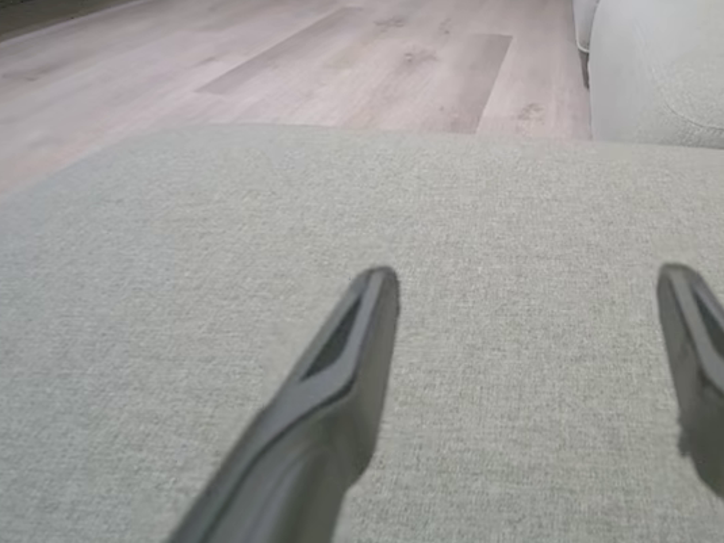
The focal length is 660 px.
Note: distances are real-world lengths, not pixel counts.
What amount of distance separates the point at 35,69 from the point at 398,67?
3.133ft

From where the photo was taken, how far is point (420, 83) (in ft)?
5.884

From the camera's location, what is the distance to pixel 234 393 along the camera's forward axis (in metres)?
0.250

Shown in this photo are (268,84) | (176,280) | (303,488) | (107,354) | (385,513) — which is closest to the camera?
(303,488)

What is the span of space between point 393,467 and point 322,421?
0.142m

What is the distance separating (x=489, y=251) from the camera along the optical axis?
0.309 metres

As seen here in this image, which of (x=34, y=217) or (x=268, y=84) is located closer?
(x=34, y=217)

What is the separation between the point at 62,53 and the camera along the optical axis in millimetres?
2103

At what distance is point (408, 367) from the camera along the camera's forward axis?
248mm

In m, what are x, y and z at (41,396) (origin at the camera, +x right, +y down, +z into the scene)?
(-0.109, 0.043, 0.263)

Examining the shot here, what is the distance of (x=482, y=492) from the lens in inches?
7.94

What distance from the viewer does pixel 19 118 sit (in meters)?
1.642

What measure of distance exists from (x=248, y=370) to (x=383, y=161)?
0.199 m

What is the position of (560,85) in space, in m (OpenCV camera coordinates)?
(0.543, -0.517, 1.757)

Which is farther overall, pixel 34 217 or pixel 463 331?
pixel 34 217

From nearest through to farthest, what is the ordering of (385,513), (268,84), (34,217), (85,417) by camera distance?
(385,513), (85,417), (34,217), (268,84)

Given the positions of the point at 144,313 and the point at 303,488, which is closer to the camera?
the point at 303,488

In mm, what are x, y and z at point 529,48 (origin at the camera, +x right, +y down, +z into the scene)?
(552, -753, 2136)

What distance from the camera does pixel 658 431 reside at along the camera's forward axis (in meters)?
0.208

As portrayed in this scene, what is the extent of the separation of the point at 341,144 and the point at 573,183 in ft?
0.553

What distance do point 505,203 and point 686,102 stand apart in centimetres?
41.0

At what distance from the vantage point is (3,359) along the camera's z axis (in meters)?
0.284

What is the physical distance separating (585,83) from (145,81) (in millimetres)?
1159
